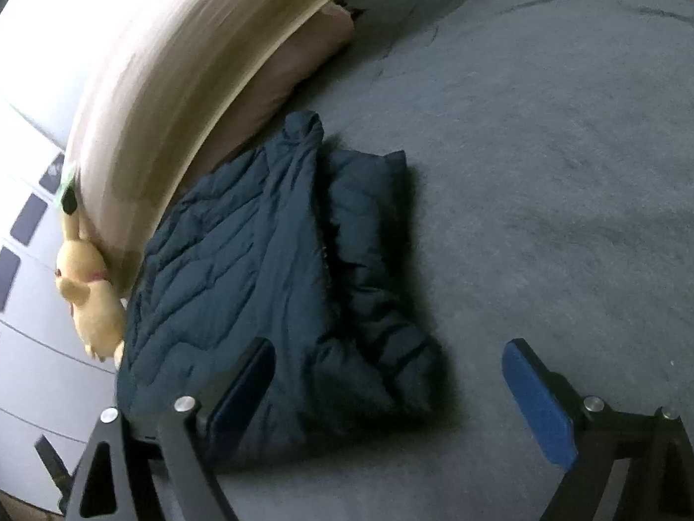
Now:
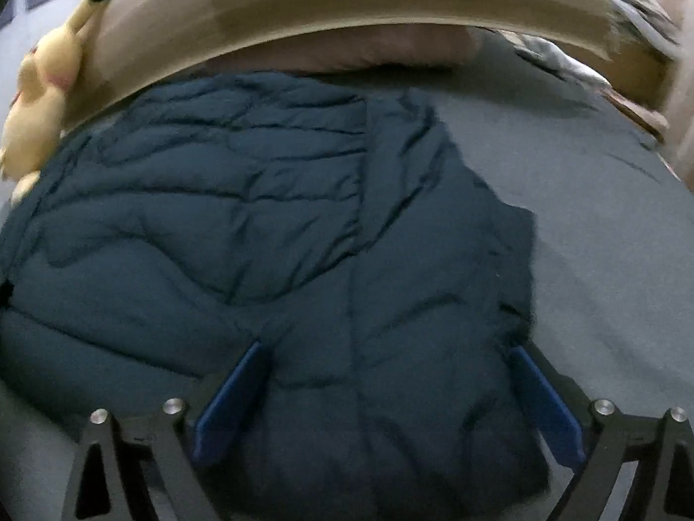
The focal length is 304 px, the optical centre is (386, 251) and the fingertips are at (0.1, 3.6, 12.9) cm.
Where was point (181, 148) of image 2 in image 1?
[177, 277]
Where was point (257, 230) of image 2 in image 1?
[215, 301]
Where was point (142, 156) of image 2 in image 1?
[161, 295]
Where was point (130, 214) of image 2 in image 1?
[168, 334]
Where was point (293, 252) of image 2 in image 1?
[228, 302]
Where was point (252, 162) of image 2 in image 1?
[208, 260]
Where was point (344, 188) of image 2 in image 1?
[247, 244]
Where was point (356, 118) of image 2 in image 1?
[257, 175]
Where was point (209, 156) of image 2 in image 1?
[189, 273]
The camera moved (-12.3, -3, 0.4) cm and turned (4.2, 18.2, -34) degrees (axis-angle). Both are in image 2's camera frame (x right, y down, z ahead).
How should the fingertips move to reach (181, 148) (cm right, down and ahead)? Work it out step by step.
Same point in image 1: (177, 277)
Lens distortion: too large to triangulate
Estimated depth ≈ 19.0 cm
Right of the camera ≈ -16.2 cm
Down from the camera ≈ -8.1 cm
Offset = (right, down, depth) - fingertips = (-16.2, -8.1, 19.0) - (0.1, 3.6, 12.9) = (-16.3, -11.7, 6.1) cm
Would closing now pinch that exact spot? no
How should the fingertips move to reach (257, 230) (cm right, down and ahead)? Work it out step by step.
Same point in image 1: (215, 301)
Lens distortion: too large to triangulate
Estimated depth ≈ 15.3 cm
Right of the camera ≈ -6.9 cm
Down from the camera ≈ -1.1 cm
Offset = (right, down, depth) - fingertips = (-6.9, -1.1, 15.3) - (0.1, 3.6, 12.9) = (-7.0, -4.7, 2.4) cm
Would closing now pinch that exact spot? no
